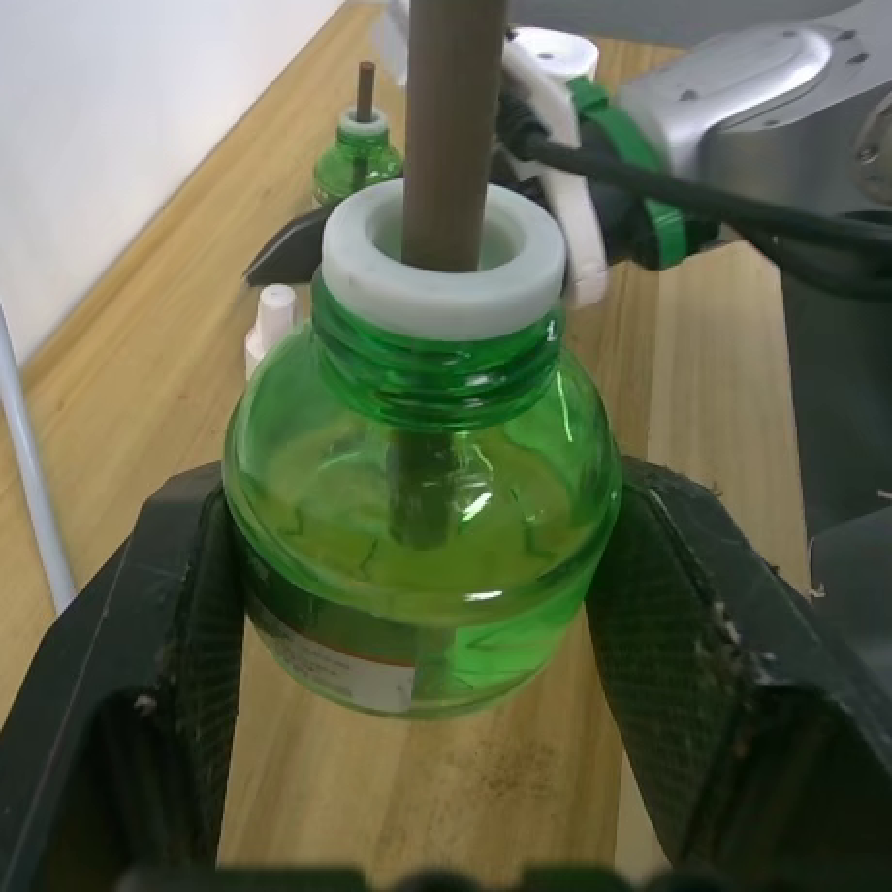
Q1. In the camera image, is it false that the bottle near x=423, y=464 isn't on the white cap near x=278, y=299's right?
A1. yes

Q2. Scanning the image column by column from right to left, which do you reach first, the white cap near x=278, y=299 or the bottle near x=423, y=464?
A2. the bottle

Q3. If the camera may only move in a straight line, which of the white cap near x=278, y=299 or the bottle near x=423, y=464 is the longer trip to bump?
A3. the white cap

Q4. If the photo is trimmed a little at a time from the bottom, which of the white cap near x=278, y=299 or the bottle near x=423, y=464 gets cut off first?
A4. the bottle

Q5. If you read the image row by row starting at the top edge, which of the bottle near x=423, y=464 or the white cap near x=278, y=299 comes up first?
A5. the white cap

